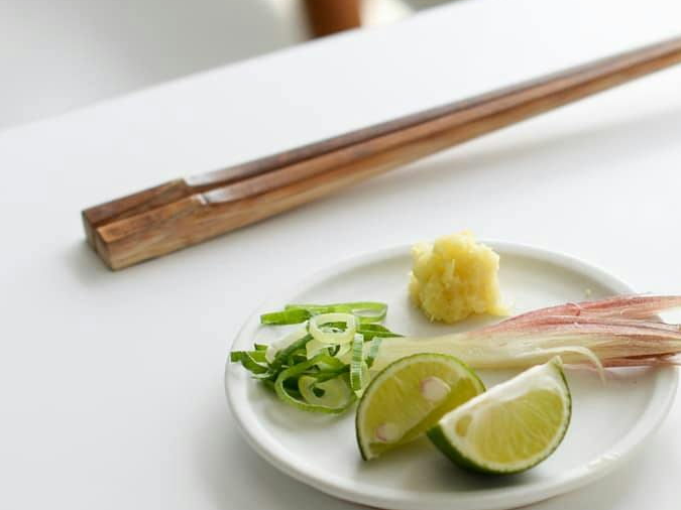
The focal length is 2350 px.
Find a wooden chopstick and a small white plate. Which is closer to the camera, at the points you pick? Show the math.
Wooden chopstick: at (384, 149), depth ≈ 67.0 cm
Small white plate: at (420, 464), depth ≈ 55.3 cm
Depths: 55.3 < 67.0
Answer: small white plate
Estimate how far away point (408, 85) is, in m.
0.729
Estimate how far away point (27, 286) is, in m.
0.644
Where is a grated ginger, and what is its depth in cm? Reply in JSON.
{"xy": [456, 279], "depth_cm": 59.5}
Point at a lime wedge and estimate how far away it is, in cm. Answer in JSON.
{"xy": [508, 422], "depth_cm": 54.3}
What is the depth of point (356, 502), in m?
0.543
